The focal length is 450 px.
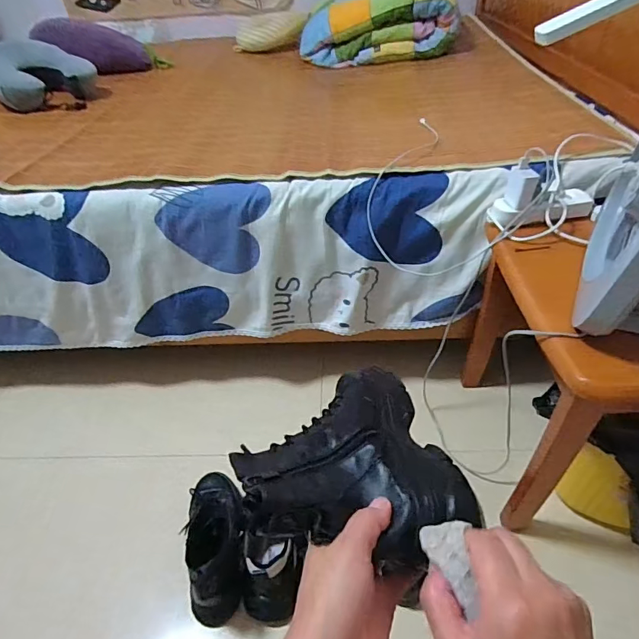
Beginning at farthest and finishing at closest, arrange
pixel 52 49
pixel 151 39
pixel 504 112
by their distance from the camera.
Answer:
pixel 151 39 → pixel 52 49 → pixel 504 112

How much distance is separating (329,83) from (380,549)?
1.450m

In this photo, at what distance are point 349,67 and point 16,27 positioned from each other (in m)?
1.375

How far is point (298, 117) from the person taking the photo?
1162mm

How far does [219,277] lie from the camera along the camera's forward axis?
944mm

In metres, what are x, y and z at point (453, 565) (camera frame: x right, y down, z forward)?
(0.085, 0.156, 0.281)

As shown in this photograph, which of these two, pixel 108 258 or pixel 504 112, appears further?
pixel 504 112

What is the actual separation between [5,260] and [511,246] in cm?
94.6

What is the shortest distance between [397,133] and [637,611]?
1006 mm

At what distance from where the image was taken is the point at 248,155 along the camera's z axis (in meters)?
0.949

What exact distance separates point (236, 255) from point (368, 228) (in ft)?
0.879

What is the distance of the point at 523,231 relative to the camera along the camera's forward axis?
74.3 cm

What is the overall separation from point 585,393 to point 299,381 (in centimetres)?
71.7

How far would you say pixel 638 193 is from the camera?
1.748 ft

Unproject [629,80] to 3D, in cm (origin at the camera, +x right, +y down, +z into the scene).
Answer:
(63.5, -48.8, 92.6)

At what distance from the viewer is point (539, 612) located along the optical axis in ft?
0.787

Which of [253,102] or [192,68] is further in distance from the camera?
[192,68]

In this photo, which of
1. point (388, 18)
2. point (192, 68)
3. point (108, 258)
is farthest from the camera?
point (192, 68)

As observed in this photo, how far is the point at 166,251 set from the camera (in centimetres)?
90.9

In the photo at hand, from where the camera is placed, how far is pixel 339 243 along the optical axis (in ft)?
2.917

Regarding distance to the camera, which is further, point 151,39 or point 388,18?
point 151,39

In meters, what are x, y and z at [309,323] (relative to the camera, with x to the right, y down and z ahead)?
(-0.022, 0.009, 0.980)

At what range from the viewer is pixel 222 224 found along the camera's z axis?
887 millimetres
